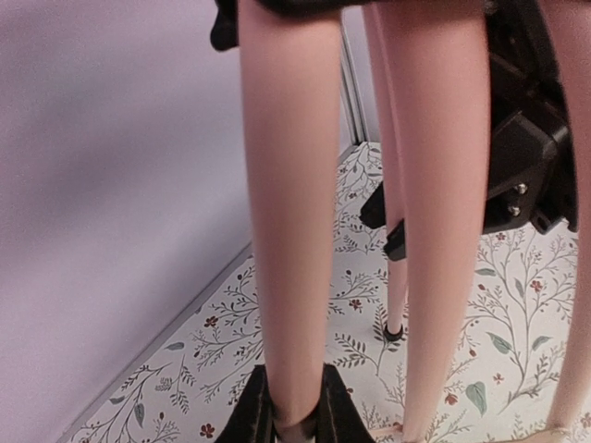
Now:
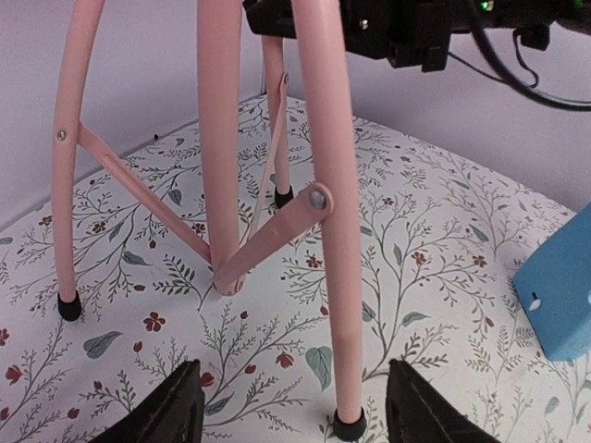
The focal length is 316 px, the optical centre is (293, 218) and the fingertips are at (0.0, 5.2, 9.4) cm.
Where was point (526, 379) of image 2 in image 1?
out of view
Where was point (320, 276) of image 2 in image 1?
[464, 324]
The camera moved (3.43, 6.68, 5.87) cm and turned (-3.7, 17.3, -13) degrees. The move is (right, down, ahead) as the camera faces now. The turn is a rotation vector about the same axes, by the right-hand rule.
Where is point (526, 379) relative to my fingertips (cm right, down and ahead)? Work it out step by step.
Same point in image 1: out of view, so can't triangulate
Estimated depth ≈ 18.7 cm
Right of the camera ≈ 19.2 cm
Down from the camera ≈ 13.3 cm
From the fingertips = (right, down, depth) - fingertips = (19.2, 13.3, 18.7) - (0.0, 5.2, 9.4) = (19.2, 8.1, 9.3) cm
If I closed now, would that point be between the fingertips? no
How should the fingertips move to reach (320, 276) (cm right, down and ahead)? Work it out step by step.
Same point in image 1: (464, 324)
Lens distortion: too large to triangulate
Estimated depth ≈ 26.3 cm
Right of the camera ≈ 2.3 cm
Down from the camera ≈ 5.0 cm
From the fingertips = (right, down, depth) - fingertips = (2.3, 5.0, 26.3) - (0.0, 5.2, 9.4) = (2.3, -0.2, 16.9) cm
If I closed now, would that point be between the fingertips? no
